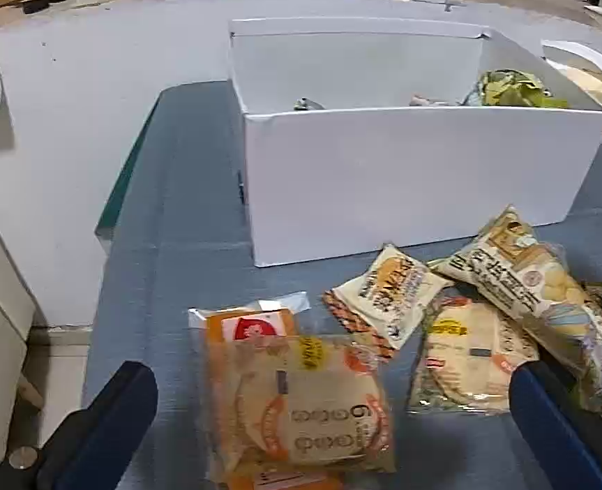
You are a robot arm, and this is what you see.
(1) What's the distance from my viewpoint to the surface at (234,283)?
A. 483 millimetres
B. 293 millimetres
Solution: B
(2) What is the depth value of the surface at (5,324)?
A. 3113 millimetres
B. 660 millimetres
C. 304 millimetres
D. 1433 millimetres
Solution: B
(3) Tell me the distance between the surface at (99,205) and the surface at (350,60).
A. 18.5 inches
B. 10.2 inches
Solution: A
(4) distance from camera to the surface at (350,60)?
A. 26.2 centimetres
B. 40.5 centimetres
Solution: B
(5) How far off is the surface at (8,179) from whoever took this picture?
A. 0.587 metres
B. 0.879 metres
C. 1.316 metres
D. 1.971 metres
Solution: A
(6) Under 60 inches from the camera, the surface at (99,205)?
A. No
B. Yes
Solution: B
